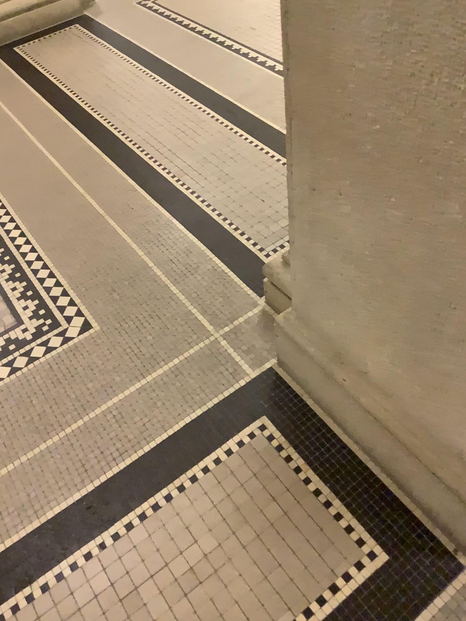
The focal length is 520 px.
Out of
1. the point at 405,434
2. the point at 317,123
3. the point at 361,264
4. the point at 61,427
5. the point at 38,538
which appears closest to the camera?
the point at 317,123

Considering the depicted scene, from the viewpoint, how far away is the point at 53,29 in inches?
142

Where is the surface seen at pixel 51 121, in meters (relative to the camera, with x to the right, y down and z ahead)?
(-0.98, -0.99, 2.79)

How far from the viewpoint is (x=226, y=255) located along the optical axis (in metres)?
1.95

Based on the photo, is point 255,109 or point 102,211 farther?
point 255,109

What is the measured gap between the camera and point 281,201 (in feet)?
6.88

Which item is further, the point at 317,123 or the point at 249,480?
the point at 249,480

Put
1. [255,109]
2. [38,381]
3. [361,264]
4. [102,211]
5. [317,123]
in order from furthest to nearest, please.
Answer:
[255,109]
[102,211]
[38,381]
[361,264]
[317,123]

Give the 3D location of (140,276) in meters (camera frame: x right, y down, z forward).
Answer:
(-0.34, -0.10, 1.93)

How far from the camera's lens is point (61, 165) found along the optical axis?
8.18 ft

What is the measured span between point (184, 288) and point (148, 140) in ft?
3.44

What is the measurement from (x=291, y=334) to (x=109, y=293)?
0.78 m

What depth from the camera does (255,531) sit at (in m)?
1.29

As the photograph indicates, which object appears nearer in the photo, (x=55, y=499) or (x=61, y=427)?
(x=55, y=499)

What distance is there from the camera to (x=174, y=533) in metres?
1.30

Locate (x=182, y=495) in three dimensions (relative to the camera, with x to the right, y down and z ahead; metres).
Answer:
(-0.13, 0.51, 1.37)

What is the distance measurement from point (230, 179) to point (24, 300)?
100 cm

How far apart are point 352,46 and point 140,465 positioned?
45.7 inches

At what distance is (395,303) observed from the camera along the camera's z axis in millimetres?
977

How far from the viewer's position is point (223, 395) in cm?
156

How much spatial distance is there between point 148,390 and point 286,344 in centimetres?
46

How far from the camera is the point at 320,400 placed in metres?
1.44

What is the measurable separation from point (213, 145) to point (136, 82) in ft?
2.88
